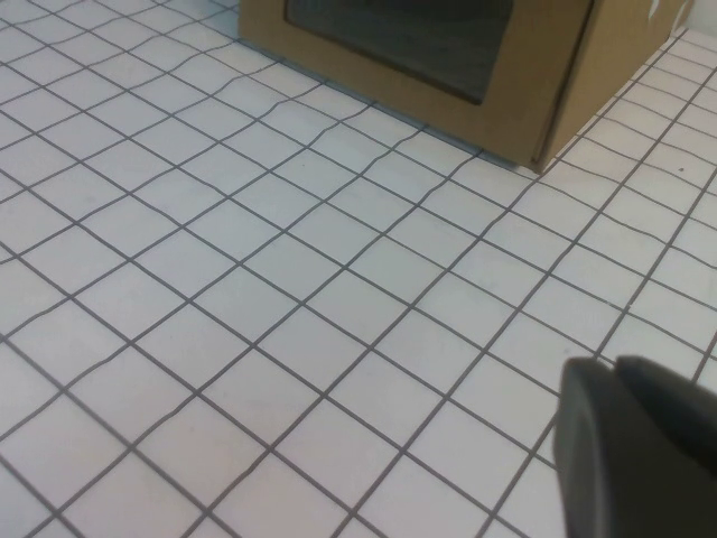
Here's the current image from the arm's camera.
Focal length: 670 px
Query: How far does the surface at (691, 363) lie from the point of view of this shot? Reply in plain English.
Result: Maybe 369 mm.
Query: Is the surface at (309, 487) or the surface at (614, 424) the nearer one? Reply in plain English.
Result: Going with the surface at (614, 424).
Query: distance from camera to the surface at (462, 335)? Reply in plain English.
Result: The surface at (462, 335) sits about 370 mm away.
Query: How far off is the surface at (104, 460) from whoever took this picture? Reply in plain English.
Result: Maybe 303 mm.
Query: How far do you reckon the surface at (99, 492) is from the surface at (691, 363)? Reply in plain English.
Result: Around 305 mm, point to point.
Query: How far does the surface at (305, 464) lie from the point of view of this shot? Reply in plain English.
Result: The depth is 309 mm.
